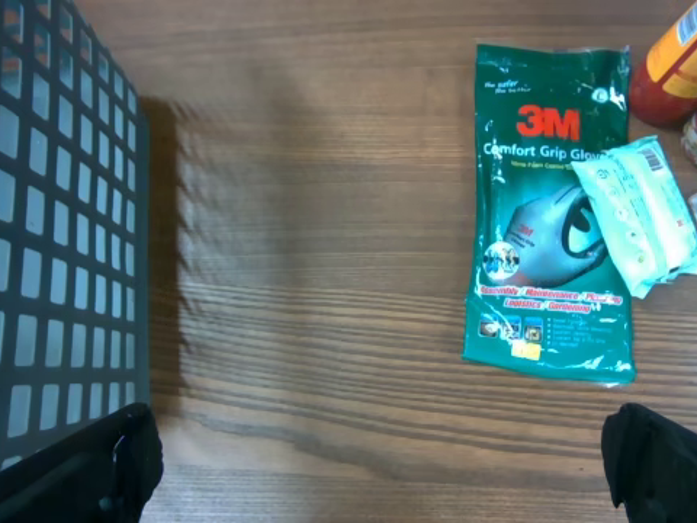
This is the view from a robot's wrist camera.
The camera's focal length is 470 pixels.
Please work out how wide the pale wipes packet is. A rough figure will do. Reply in plain English. Answer: It measures about 73 mm.
Along whichever side is longest, how long is the pale wipes packet? A rough figure will do. Reply in plain English. Answer: Probably 115 mm.
The basket — depth? A rough figure will do. Reply in plain English. Answer: Roughly 254 mm from the viewpoint.
